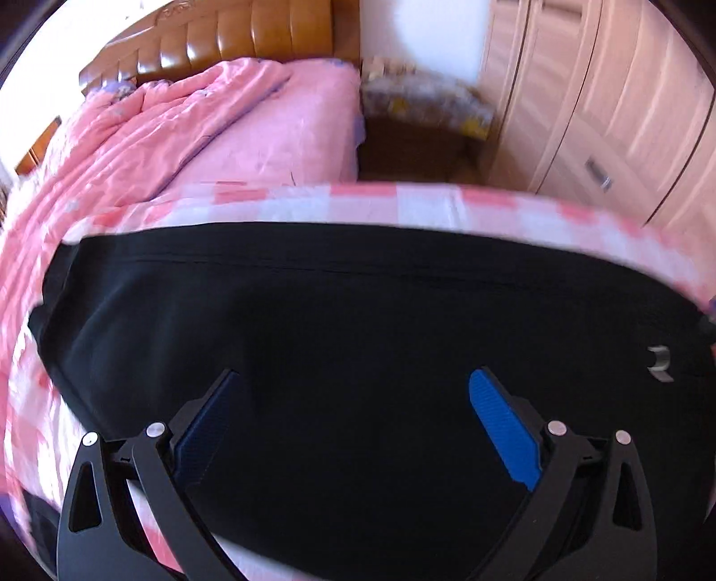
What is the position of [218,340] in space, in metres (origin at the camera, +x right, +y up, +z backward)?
(-0.089, -0.030, -0.160)

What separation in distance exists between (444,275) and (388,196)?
0.09m

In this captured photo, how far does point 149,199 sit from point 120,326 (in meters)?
0.36

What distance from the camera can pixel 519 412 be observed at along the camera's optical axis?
7.2cm

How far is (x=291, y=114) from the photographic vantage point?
56.0cm

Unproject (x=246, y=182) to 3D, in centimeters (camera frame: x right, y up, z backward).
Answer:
(-18.5, 18.8, -41.0)

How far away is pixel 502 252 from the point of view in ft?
0.58

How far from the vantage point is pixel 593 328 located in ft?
0.49

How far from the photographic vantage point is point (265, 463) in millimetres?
129

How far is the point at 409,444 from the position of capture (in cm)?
13.4

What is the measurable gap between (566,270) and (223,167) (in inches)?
21.45

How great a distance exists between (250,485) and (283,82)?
100.4 cm

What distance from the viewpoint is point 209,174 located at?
1.426 ft

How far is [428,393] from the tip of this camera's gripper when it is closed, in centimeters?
4.7

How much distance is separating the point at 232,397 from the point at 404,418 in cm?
9.1

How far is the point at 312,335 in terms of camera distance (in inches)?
6.31

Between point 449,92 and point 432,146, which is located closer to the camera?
point 449,92

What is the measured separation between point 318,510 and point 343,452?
39 mm

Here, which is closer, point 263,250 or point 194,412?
point 194,412

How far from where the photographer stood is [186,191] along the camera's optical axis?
0.40 m

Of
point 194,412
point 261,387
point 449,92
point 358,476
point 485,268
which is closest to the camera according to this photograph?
point 194,412

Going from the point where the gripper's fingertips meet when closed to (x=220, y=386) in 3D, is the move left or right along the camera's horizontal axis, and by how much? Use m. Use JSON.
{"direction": "left", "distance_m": 0.053}

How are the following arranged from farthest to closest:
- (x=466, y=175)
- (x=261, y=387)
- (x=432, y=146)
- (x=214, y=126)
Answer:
(x=466, y=175) → (x=432, y=146) → (x=214, y=126) → (x=261, y=387)

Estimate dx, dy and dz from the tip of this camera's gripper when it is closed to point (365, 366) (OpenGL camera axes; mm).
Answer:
(5, -6, -21)

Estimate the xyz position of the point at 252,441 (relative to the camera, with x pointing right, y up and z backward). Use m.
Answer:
(-0.060, -0.084, -0.135)

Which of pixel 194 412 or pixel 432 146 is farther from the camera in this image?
pixel 432 146

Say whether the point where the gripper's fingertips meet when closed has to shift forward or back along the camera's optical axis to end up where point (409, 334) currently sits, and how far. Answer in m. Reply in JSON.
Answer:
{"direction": "forward", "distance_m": 0.027}
